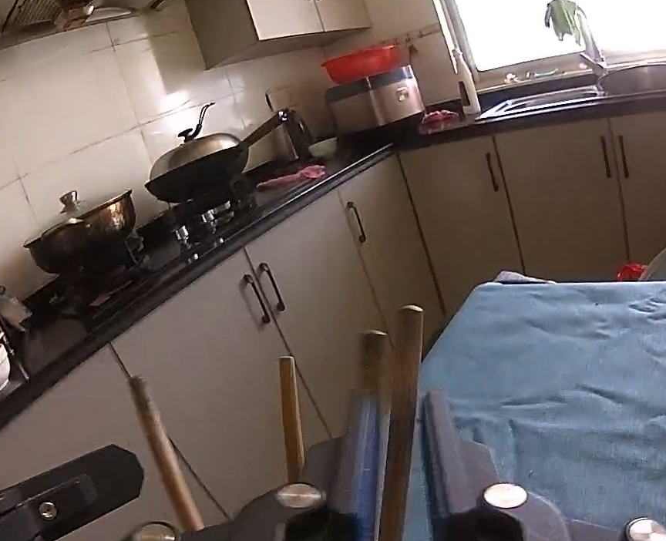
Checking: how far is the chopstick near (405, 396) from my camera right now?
0.117 meters
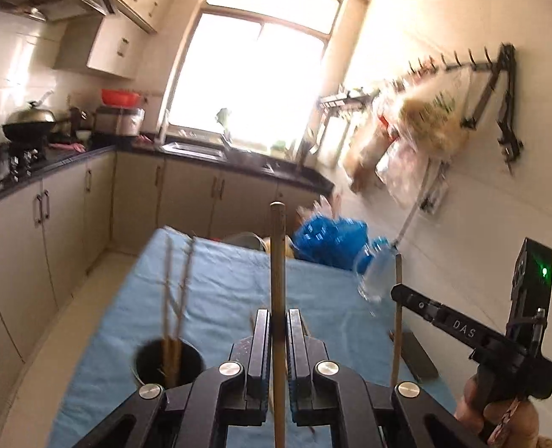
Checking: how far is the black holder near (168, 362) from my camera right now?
0.243 meters
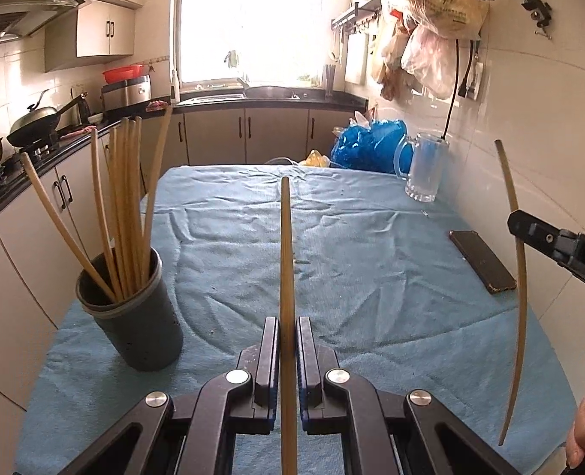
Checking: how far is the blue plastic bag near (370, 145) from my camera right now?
0.832 meters
